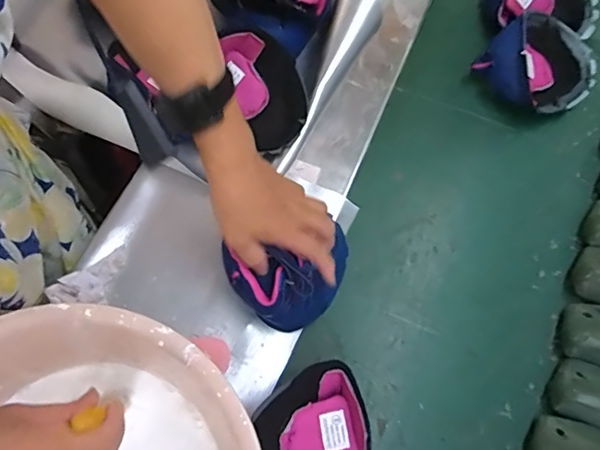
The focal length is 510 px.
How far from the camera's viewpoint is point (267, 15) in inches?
24.37

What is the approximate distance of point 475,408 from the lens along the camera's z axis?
55.4 centimetres

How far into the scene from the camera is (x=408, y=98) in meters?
0.71

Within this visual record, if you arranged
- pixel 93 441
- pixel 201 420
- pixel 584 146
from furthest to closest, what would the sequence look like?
pixel 584 146
pixel 201 420
pixel 93 441

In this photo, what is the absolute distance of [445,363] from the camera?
56.9 centimetres

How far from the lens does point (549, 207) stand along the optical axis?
26.44 inches

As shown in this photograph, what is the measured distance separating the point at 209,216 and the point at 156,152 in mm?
169

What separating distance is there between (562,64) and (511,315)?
0.37m

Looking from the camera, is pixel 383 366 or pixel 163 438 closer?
pixel 163 438

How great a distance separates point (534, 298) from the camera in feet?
2.02

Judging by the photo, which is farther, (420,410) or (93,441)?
(420,410)

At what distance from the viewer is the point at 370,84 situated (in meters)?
0.69

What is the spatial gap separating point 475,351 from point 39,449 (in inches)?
17.74

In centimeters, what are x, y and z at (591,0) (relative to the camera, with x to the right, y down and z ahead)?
(41.8, -32.2, 75.9)

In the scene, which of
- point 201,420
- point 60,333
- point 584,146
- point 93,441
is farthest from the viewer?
point 584,146

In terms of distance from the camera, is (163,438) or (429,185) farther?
(429,185)

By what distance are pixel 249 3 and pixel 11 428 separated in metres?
0.51

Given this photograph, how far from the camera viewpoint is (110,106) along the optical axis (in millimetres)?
580

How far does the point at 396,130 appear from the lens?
2.267ft

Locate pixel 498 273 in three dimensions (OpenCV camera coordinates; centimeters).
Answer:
(23.8, 5.9, 62.0)

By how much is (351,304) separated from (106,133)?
0.35 metres

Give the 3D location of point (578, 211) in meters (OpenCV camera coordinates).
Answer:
(0.359, -0.017, 0.672)

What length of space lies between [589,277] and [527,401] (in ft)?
0.52
